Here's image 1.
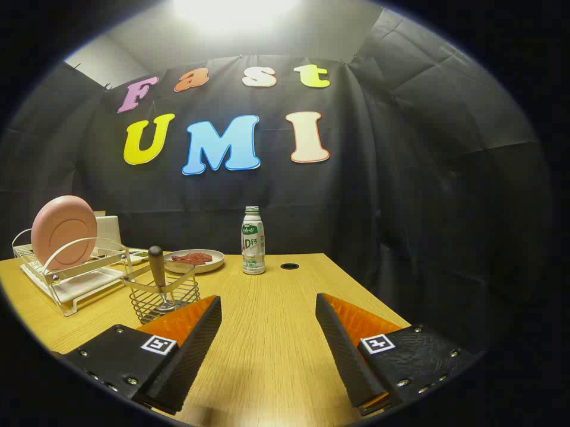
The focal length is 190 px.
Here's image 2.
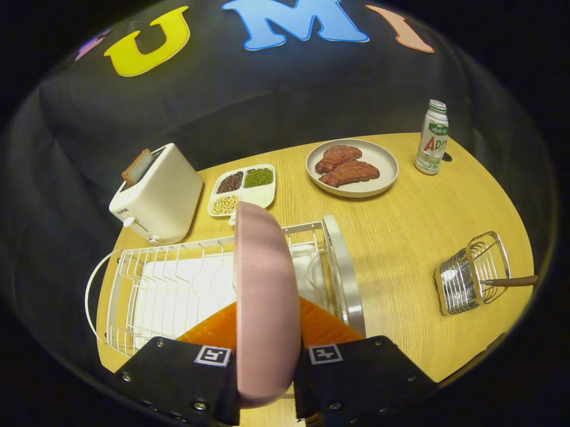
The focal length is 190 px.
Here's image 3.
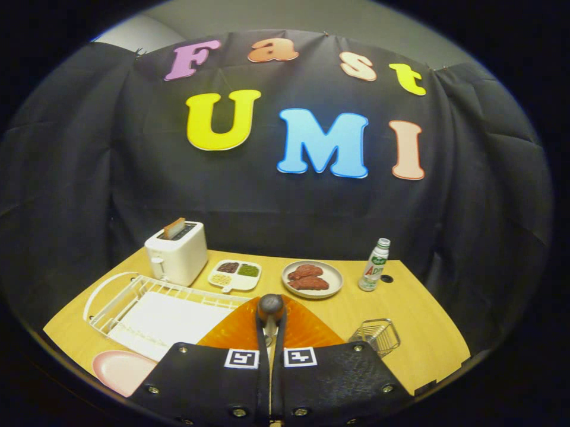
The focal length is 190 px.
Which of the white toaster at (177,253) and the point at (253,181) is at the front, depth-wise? The white toaster at (177,253).
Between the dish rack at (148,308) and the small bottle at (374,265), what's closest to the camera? The dish rack.
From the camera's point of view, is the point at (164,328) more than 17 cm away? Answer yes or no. Yes.
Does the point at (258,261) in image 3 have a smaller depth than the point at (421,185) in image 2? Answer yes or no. No.
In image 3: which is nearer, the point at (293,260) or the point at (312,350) The point at (312,350).
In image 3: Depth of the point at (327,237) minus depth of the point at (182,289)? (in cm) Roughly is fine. Roughly 39 cm.
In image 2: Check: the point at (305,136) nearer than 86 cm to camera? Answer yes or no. Yes.
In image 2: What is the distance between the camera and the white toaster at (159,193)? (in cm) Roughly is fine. Roughly 31 cm.
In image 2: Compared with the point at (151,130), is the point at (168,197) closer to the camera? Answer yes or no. Yes.
